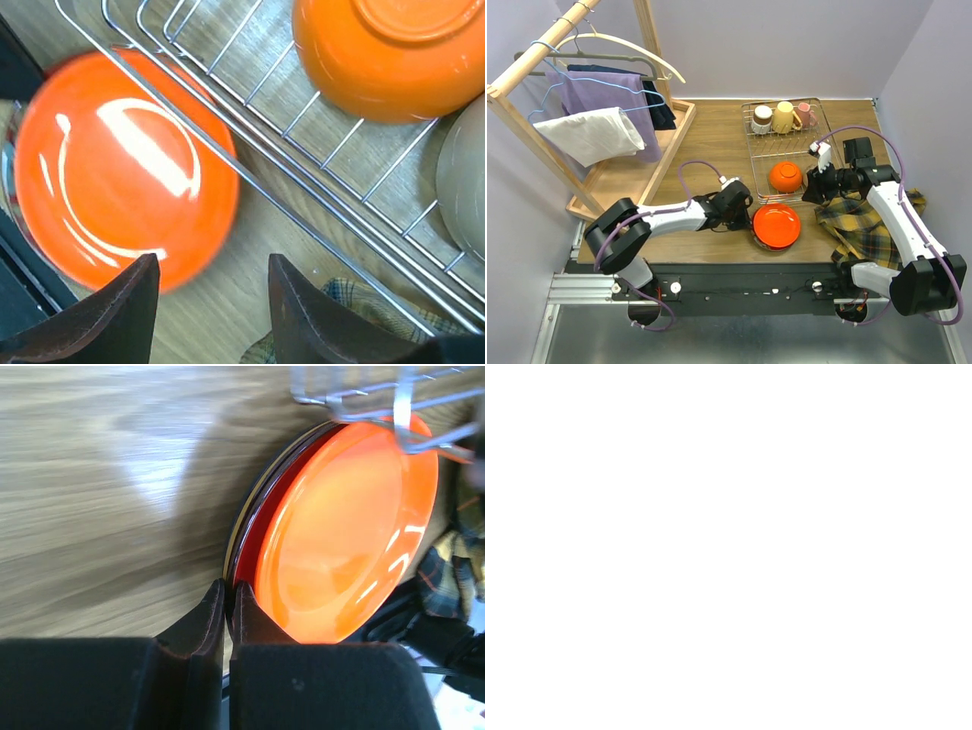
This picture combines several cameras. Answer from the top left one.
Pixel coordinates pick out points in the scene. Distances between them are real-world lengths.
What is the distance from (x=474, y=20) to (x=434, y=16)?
0.017m

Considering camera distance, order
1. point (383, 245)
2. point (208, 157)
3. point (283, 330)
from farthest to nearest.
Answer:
point (383, 245)
point (208, 157)
point (283, 330)

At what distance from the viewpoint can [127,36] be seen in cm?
27.9

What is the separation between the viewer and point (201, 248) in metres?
0.257

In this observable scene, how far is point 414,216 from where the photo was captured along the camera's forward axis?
0.876 feet

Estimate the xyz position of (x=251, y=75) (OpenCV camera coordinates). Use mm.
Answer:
(6, -69, 285)

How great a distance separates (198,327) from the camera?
1.000ft

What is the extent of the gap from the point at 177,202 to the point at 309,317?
0.593 ft

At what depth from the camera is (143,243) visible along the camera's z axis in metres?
0.269

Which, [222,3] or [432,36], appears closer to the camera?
[432,36]

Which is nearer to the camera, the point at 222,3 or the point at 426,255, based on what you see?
the point at 426,255

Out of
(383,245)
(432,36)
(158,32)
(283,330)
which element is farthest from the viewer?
(158,32)

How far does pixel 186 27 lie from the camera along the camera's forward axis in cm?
29.3

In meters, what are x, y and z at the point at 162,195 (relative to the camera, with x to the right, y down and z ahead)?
(-0.049, 0.008, 0.263)

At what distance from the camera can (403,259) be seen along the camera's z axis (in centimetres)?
27.0

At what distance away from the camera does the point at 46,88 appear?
26.4 cm

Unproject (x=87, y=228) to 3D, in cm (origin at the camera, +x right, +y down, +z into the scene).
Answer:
(-10.0, 3.0, 27.5)

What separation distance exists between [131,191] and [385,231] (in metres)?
0.161

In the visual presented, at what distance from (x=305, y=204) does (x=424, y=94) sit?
4.05 inches

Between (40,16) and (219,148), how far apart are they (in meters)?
0.189

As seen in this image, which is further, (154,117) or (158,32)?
(158,32)

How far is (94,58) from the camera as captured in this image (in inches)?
10.12

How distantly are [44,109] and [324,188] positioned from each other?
0.181 meters
